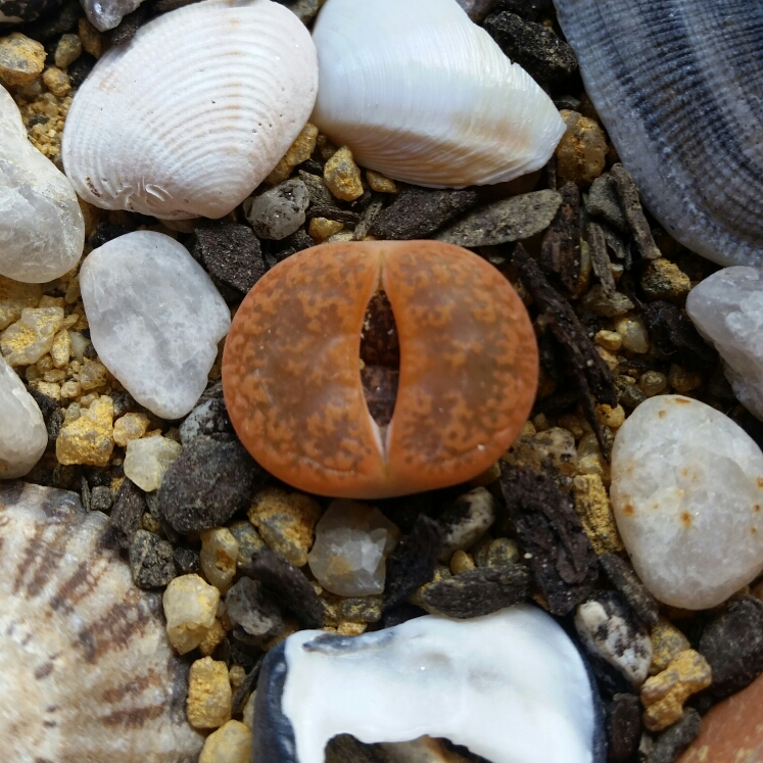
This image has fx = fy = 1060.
Is the yellow pebble @ x=673, y=688 out past 1.5 inches from the camera? Answer yes or no. Yes
How far does the white quartz pebble @ x=153, y=319 lie from the point of view of this shot? Around 3 inches.
Need depth of the spot at x=315, y=215 from the camera. The camera is 4 inches from the spot at x=315, y=215.
Depth of the spot at x=352, y=157 from the viewer? Its depth is about 4 inches.
need distance the yellow pebble @ x=673, y=688 to the white quartz pebble @ x=153, y=319 Roughly 2 inches.
Is the spot at x=7, y=125 less than 4.6 inches out from the lens? Answer yes or no. Yes
